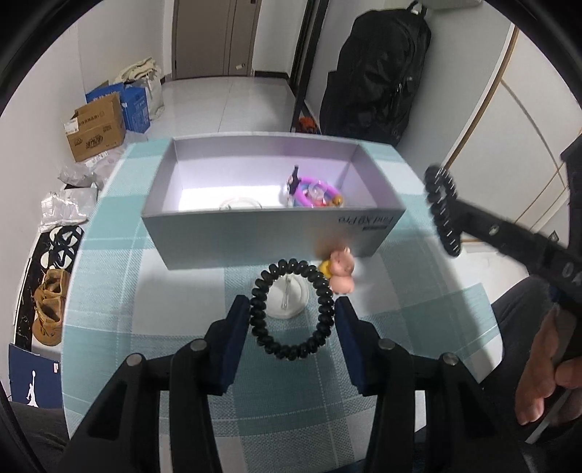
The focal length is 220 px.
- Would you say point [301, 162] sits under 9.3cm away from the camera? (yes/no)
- no
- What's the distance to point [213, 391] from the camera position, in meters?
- 0.06m
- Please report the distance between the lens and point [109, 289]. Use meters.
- 0.14m
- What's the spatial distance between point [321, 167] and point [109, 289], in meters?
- 0.23m
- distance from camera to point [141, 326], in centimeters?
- 13cm
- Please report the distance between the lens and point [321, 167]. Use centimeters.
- 22cm
